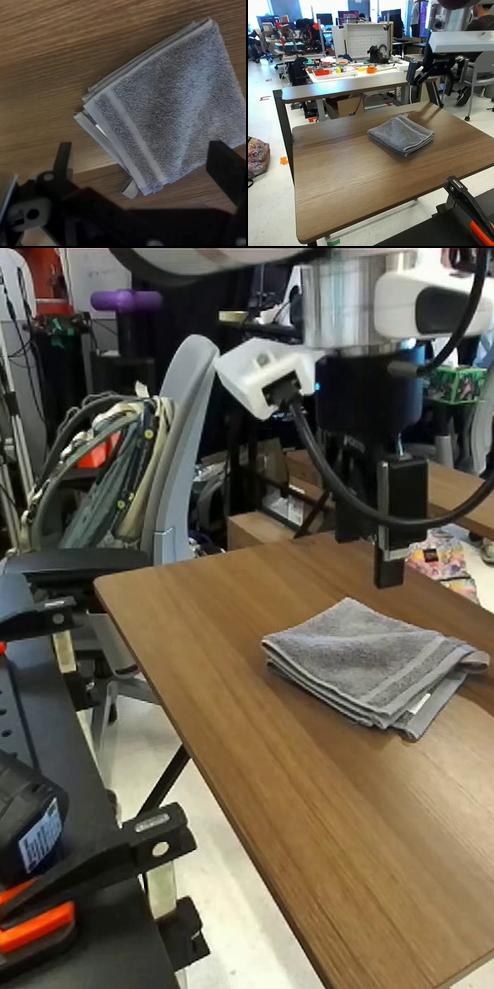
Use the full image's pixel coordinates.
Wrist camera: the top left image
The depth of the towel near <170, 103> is 32 centimetres.
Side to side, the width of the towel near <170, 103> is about 19 centimetres.
